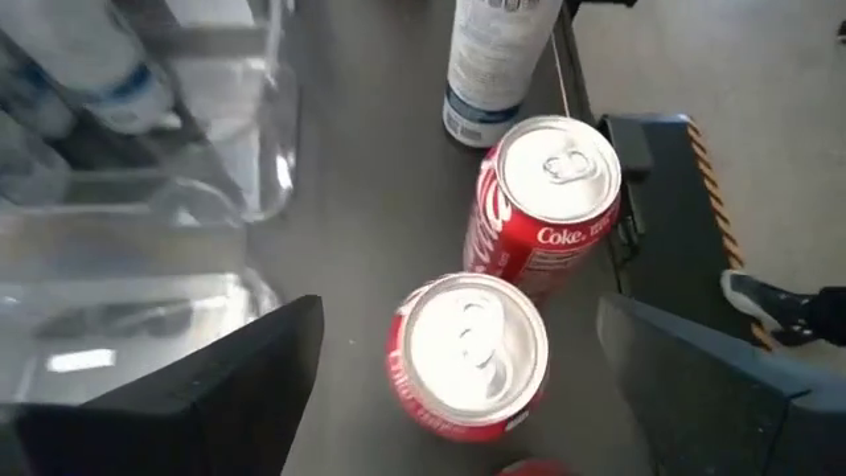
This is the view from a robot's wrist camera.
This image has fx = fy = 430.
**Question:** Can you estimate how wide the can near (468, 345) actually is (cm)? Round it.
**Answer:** Roughly 6 centimeters.

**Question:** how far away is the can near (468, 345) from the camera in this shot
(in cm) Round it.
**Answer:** That's 16 centimeters.

